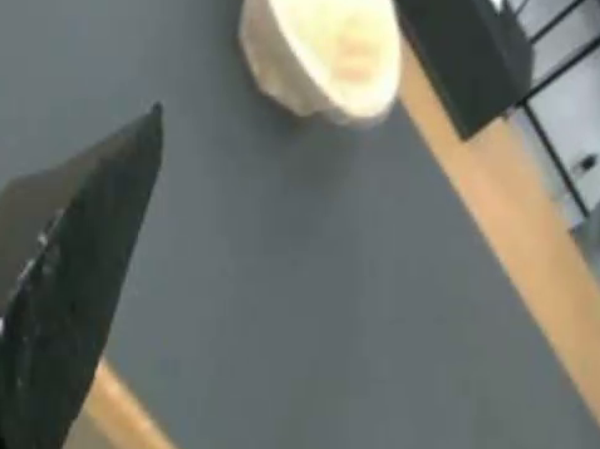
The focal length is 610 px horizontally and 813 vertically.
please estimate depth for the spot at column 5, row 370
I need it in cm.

It's roughly 8.3 cm from the lens.

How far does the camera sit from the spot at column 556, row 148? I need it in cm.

About 299.0 cm from the camera.

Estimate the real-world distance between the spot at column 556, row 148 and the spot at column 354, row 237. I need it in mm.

My estimate is 2834 mm.

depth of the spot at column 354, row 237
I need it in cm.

Maybe 46.8 cm.

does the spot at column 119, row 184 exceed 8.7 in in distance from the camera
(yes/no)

no

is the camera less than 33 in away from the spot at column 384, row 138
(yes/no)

yes

